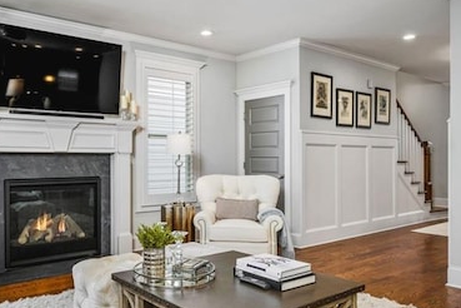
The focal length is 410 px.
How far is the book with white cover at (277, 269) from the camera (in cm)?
215.2
